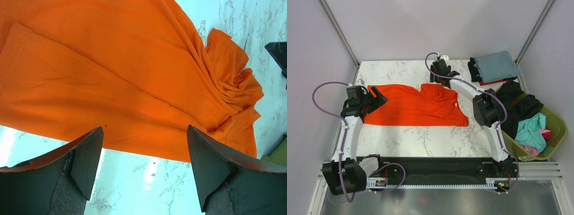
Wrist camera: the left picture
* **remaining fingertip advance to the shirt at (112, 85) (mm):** 133
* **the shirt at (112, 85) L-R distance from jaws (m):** left: 0.054
